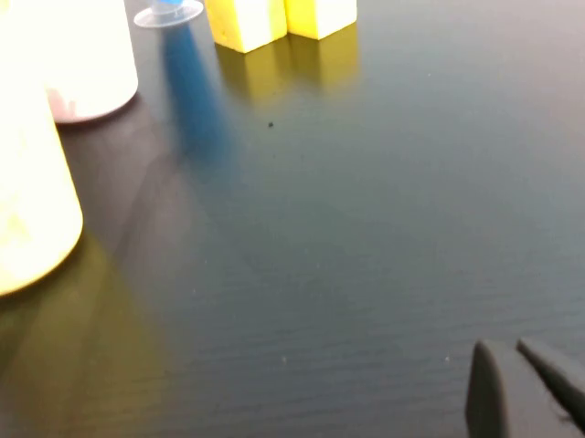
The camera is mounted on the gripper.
Is the separation between the point at x=48, y=385 and the camera under 80 mm? True or false? Answer: False.
Is the separation between the point at x=88, y=144 and the camera under 400 mm? True or false? Answer: True.
Is the separation between the point at x=338, y=144 and the camera under 470 mm? True or false? Answer: True.
